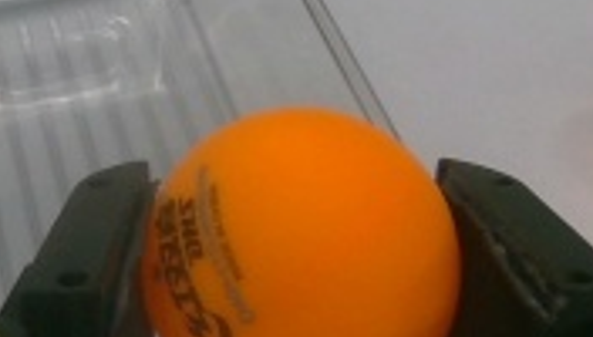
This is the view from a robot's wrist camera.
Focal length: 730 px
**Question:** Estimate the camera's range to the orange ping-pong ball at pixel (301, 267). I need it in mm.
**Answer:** 70 millimeters

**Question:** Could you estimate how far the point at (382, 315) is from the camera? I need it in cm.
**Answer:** 7.2 centimeters

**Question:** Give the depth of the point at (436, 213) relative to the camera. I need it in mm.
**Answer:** 78 millimeters

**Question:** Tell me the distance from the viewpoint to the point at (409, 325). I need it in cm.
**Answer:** 7.4 centimeters

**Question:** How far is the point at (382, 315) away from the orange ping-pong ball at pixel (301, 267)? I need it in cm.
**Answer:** 0.9 centimeters

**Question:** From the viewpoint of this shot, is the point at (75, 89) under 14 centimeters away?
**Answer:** nope

